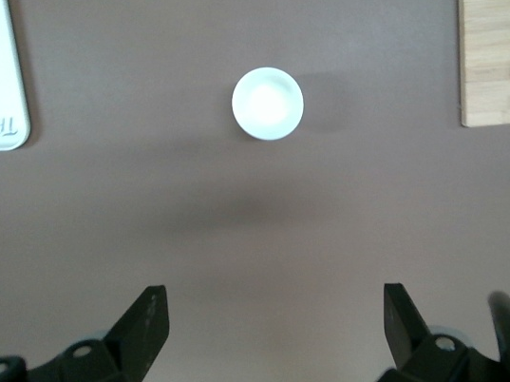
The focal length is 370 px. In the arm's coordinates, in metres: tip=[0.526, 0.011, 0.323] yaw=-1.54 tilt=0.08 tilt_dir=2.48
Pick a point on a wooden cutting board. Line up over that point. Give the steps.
Wooden cutting board: at (506, 30)
Spot straight below the gripper: (301, 156)
Gap right in the picture ≈ 0.247 m
Gap up in the picture ≈ 0.155 m
Picture right, in the arm's axes = (cos(yaw), sin(yaw)) = (cos(-1.54), sin(-1.54)) = (0.031, -1.000)
Picture up, in the arm's axes = (-sin(yaw), cos(yaw)) = (1.000, 0.031)
Move = gap right × picture right + gap up × picture up = 0.247 × (0.031, -1.000) + 0.155 × (1.000, 0.031) = (0.163, -0.242) m
Target = tip + move = (0.526, 0.011) + (0.163, -0.242) = (0.689, -0.231) m
Length of the move = √(0.163² + (-0.242)²) = 0.292 m
Lined up already (within 0.02 m)? 0.292 ≥ 0.02, so no
